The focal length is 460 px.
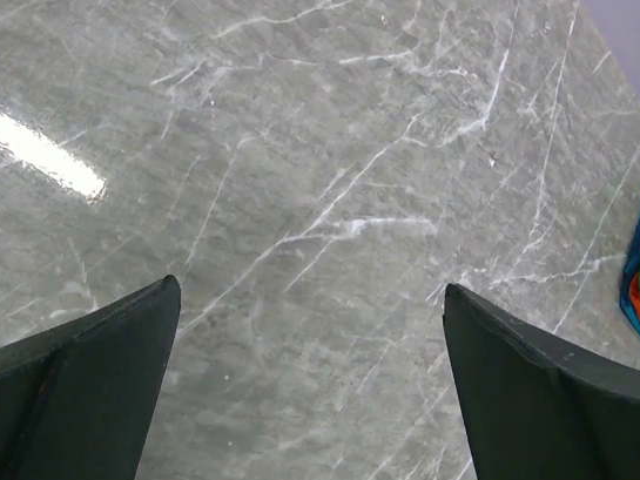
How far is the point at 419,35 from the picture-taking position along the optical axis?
411mm

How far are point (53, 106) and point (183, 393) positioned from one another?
186 millimetres

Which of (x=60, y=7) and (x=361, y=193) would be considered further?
(x=361, y=193)

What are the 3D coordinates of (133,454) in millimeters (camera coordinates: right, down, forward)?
(-48, 55, 118)

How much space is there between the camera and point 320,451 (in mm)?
343

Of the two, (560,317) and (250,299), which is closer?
(250,299)

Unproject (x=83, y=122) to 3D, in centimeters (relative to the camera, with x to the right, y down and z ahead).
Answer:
(-13.5, -6.7, 26.4)

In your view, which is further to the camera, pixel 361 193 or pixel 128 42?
pixel 361 193

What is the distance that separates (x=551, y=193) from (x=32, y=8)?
1.658 ft

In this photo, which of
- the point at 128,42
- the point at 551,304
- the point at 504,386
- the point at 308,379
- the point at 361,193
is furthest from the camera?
the point at 551,304

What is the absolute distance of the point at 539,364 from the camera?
82 mm

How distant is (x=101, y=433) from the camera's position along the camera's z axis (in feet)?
0.330

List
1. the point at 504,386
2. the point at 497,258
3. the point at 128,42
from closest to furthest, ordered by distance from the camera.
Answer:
the point at 504,386 < the point at 128,42 < the point at 497,258

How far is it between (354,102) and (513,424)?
314mm

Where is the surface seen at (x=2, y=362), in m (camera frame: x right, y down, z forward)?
(-0.056, 0.022, 0.082)

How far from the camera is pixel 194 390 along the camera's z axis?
0.294m

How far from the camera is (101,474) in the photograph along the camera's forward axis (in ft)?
0.331

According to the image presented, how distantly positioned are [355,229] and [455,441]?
225mm

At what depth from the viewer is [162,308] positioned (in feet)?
0.445

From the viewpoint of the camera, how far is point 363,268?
1.212 feet

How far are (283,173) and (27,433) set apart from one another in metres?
0.269

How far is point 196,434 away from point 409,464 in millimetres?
195

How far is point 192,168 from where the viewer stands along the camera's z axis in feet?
0.973
